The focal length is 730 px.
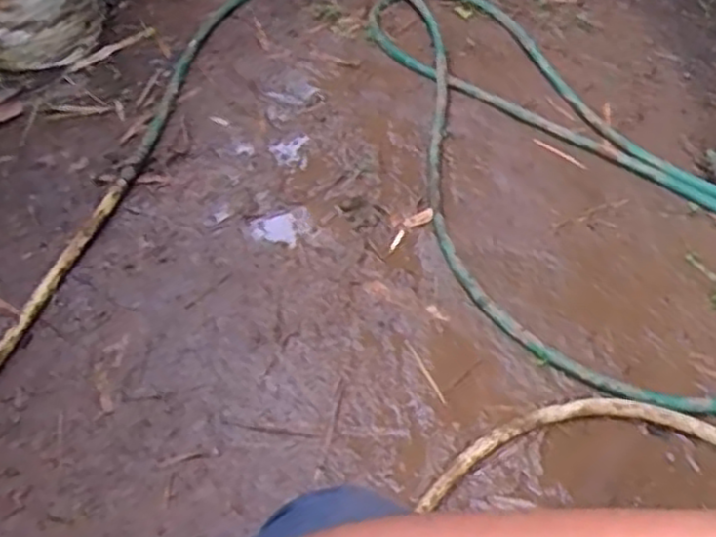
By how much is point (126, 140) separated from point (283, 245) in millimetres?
424

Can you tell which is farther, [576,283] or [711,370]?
[576,283]

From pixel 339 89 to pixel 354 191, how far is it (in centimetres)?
31.7

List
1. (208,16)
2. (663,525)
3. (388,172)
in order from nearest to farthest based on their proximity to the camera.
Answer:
1. (663,525)
2. (388,172)
3. (208,16)

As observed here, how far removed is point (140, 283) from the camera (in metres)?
1.197

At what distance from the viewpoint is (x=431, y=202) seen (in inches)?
50.57

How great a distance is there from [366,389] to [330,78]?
0.754 m

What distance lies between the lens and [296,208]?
128.5 centimetres

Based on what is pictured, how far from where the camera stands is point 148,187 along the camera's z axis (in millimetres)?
1324

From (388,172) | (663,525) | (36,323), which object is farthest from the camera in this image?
(388,172)

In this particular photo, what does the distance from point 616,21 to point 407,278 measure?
2.956 ft

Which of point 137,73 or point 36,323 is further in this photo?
point 137,73

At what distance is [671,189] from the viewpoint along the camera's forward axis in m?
1.268

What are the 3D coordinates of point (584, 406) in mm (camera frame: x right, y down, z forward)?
(317, 191, 1016)

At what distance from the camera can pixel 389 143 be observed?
4.535 ft

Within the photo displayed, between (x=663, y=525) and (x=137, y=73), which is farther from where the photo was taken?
(x=137, y=73)

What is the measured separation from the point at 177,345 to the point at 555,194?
0.690 metres

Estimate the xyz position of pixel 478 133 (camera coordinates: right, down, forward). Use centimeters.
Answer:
(23.5, -26.3, 139.0)

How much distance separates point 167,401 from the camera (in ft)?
3.488

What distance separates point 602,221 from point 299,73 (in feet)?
2.334

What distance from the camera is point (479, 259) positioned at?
1.196m

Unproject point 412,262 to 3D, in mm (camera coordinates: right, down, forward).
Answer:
(91, -12, 1208)

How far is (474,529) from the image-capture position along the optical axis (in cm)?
34.6
